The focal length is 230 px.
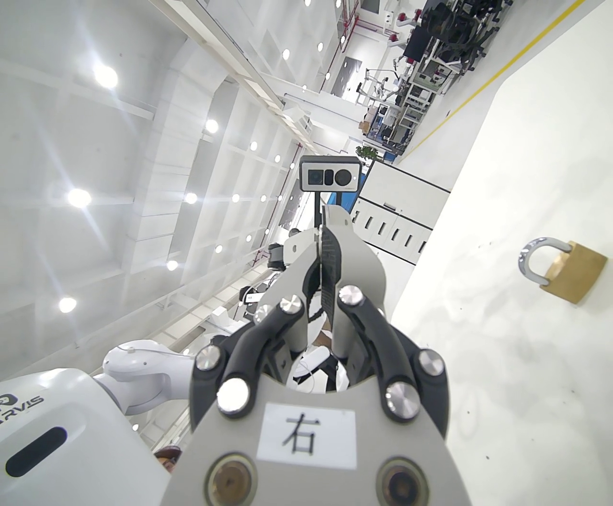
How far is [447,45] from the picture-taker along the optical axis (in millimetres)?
3284

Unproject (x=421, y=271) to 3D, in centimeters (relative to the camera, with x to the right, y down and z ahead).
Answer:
(24.8, 6.7, 50.4)

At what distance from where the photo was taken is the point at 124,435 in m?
0.308

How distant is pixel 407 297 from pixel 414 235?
1.751 metres

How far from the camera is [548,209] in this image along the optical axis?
23.4 cm

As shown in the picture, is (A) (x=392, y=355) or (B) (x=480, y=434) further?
(B) (x=480, y=434)

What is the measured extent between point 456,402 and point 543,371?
4.55 inches

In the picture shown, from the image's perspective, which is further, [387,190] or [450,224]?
[387,190]

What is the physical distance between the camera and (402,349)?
0.226ft

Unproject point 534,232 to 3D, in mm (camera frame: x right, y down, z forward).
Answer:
(248, -10, 242)

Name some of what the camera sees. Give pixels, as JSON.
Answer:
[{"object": "brass padlock", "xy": [571, 271]}]

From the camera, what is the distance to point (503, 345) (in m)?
0.225

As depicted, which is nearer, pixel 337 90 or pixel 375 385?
pixel 375 385

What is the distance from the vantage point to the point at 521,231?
26.3 cm

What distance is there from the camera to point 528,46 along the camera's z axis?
1814 millimetres

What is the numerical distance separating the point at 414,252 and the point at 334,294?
2.220 metres

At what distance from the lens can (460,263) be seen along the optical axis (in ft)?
1.198

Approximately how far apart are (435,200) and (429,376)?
2.348 metres
